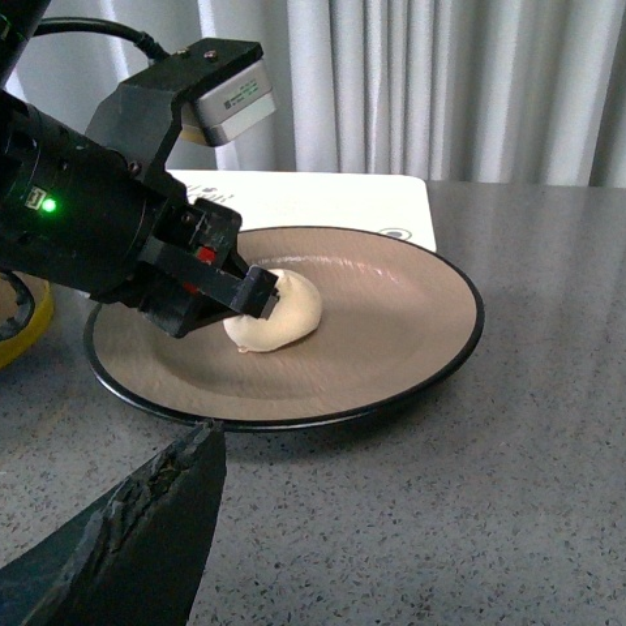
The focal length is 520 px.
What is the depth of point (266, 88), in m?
0.248
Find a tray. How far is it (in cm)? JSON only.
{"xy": [318, 196], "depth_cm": 61.0}
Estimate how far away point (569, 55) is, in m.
0.642
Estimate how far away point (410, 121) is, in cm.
66.9
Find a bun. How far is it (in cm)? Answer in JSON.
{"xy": [279, 312], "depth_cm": 28.5}
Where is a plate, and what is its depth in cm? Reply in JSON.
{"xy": [395, 327], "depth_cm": 32.2}
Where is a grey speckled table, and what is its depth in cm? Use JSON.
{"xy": [591, 327], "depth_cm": 37.8}
